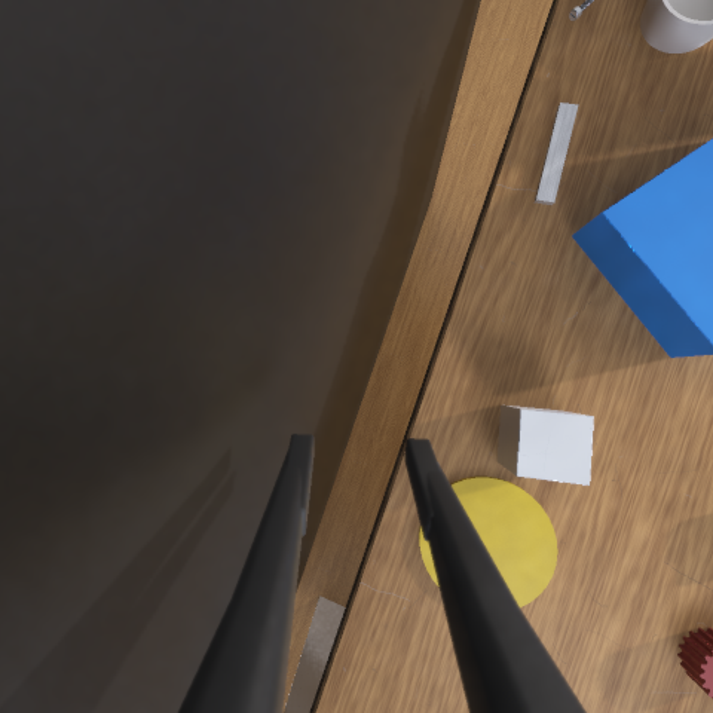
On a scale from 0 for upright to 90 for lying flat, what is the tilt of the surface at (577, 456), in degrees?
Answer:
90
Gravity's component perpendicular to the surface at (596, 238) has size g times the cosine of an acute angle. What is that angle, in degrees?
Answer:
90
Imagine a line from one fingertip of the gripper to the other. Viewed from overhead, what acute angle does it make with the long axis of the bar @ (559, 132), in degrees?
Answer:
77
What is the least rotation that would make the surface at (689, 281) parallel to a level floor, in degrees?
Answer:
0
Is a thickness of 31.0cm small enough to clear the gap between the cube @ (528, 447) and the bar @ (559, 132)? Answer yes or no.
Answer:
No
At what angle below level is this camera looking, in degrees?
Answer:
84
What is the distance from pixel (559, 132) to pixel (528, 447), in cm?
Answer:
23.3
